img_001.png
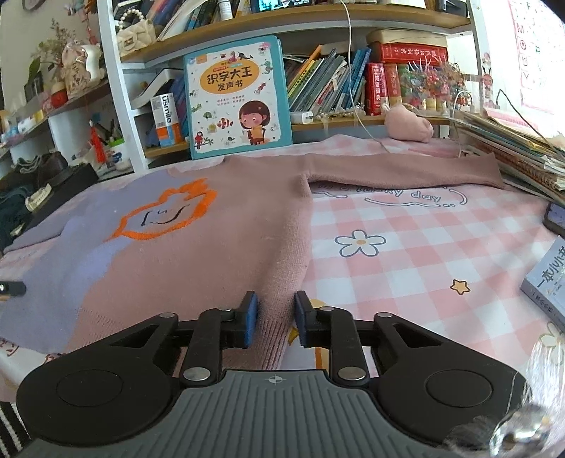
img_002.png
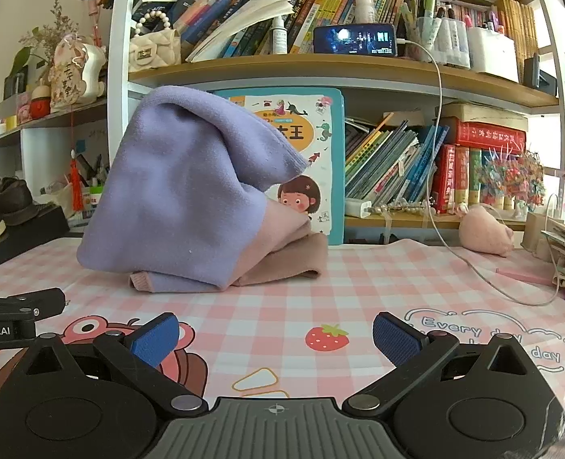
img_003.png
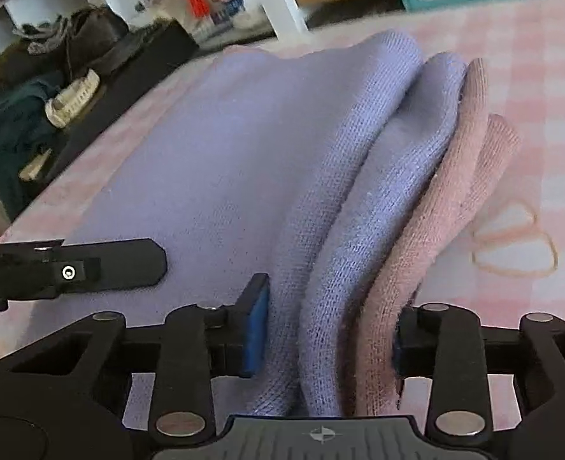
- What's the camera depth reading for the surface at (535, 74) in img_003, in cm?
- Maybe 29 cm.
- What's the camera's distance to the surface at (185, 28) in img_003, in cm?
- Estimated at 76 cm.
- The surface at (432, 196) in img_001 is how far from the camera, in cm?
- It's 27 cm away.
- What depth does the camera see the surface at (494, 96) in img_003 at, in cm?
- I'd estimate 29 cm.
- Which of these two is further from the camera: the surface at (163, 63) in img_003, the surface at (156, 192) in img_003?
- The surface at (163, 63) in img_003 is farther.
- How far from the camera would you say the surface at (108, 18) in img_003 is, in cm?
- The surface at (108, 18) in img_003 sits about 63 cm away.
